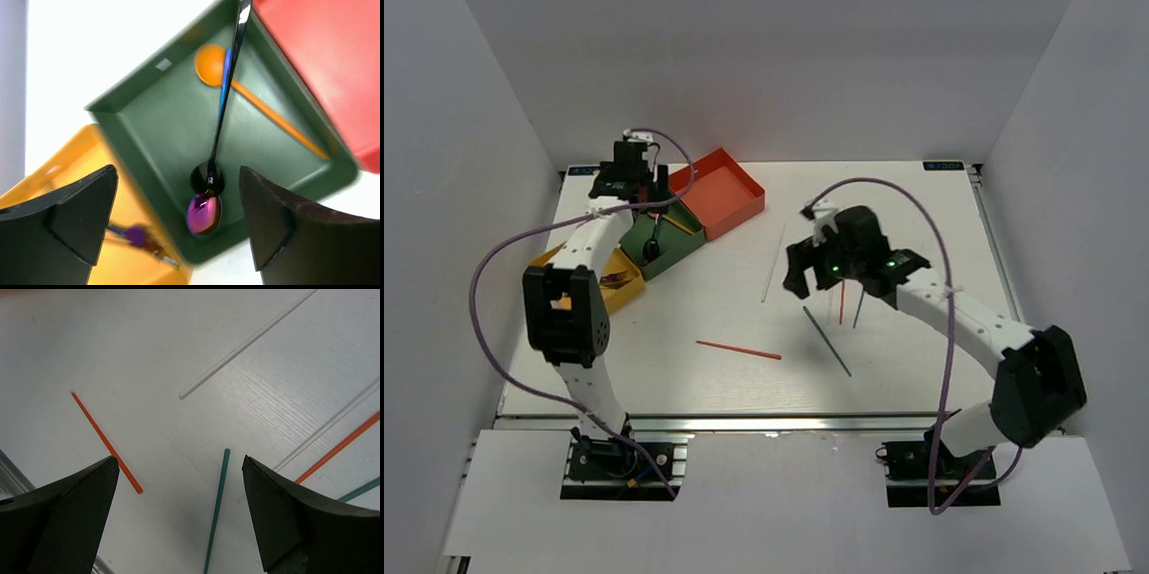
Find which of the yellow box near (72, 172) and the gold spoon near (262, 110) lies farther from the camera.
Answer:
The yellow box.
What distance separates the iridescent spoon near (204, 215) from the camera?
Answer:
25.5 centimeters.
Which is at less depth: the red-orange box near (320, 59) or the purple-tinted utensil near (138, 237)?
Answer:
The red-orange box.
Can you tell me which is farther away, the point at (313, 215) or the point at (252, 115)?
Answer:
The point at (252, 115).
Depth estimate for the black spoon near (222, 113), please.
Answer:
26.4 centimeters.
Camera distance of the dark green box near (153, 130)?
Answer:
29.1 centimeters.
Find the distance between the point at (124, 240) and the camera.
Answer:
31.0 centimeters.
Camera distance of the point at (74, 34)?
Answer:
31.1 centimeters.
